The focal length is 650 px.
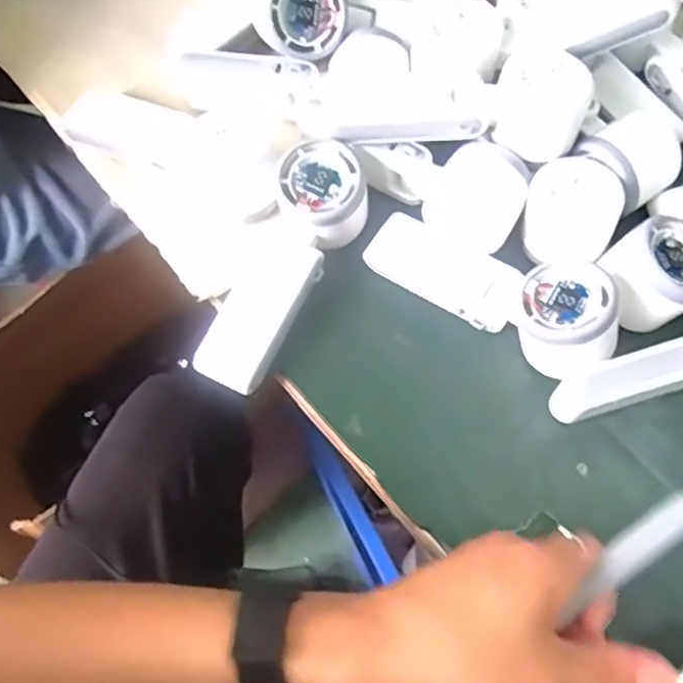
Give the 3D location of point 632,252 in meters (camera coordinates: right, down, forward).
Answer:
(0.178, -0.054, 0.392)

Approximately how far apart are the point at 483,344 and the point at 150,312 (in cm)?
80.5

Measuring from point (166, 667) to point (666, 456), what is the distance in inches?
11.83

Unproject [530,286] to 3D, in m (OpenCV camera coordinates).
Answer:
(0.114, -0.032, 0.388)

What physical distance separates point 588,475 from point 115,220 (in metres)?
0.61

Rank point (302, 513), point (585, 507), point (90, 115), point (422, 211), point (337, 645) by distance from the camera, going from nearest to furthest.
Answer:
point (337, 645)
point (585, 507)
point (422, 211)
point (90, 115)
point (302, 513)

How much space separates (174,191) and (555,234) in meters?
0.27

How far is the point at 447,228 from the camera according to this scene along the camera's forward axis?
442 millimetres

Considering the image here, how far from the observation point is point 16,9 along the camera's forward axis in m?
0.57

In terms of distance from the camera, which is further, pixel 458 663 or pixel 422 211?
pixel 422 211

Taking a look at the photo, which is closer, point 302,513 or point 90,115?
point 90,115

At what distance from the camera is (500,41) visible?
439mm

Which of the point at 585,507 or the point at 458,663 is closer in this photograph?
the point at 458,663

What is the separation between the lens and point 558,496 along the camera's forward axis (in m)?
0.39

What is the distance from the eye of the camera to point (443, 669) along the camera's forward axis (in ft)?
0.87

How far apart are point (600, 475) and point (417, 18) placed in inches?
12.88

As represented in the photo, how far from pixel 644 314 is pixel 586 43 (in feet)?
0.59

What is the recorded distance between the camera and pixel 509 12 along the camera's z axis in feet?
1.52

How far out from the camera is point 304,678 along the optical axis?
0.26 m

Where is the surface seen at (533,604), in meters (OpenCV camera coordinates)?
(0.084, 0.115, 0.276)

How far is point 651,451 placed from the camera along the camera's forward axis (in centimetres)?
38.8

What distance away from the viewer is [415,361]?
426mm

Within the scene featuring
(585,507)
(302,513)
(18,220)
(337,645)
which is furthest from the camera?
(302,513)
